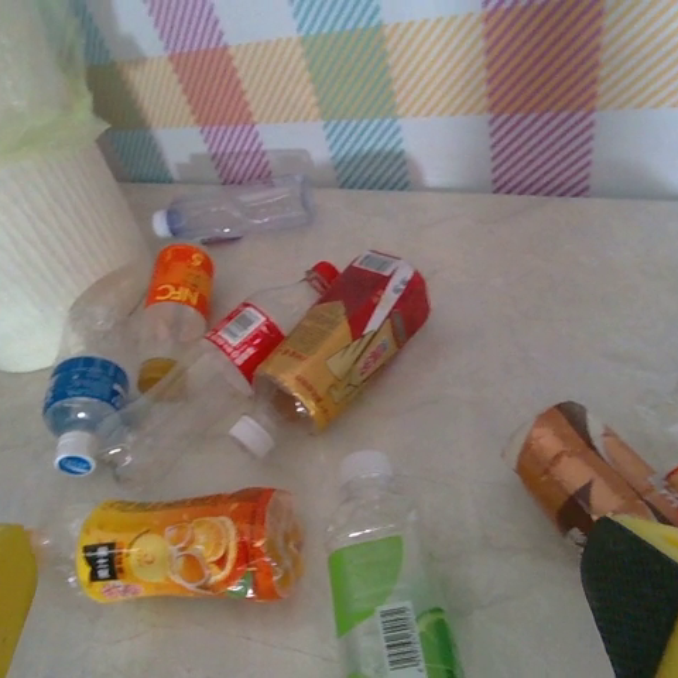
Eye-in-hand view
Suppose the copper-brown bottle at (568,466) gets flicked horizontally so it crosses the whole picture before leaving. Does it go left or right?
left

If a visual-servo error is the copper-brown bottle at (568,466)'s pixel position minus the green-label bottle at (380,572)'s, does the x part of that error point left or right?
right

